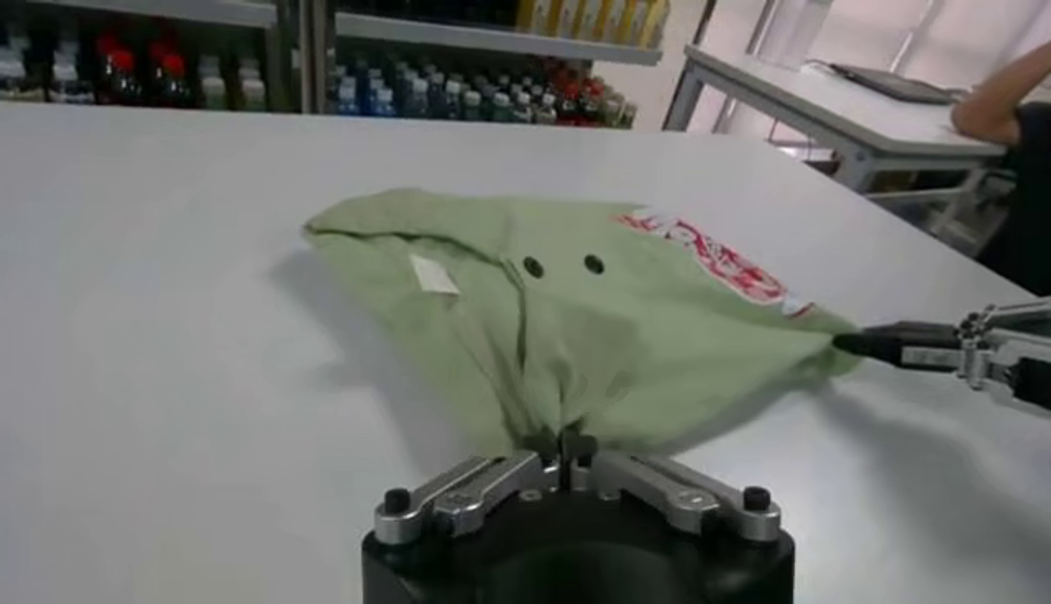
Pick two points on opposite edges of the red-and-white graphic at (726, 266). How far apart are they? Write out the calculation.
Real size ≈ 13.9 cm
Edges: (636, 211), (801, 313)
Size in the image = √((801 − 636)² + (313 − 211)²) = 194 px
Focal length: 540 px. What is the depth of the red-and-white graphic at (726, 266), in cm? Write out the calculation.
Distance = focal length × real size / size in the image = 540 × 13.9 / 194 = 38.7 cm
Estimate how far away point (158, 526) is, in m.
0.194
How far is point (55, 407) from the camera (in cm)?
21.9
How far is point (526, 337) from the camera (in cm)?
26.4
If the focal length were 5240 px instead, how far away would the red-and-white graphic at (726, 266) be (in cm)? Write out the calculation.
Distance = focal length × real size / size in the image = 5240 × 13.9 / 194 = 375.4 cm
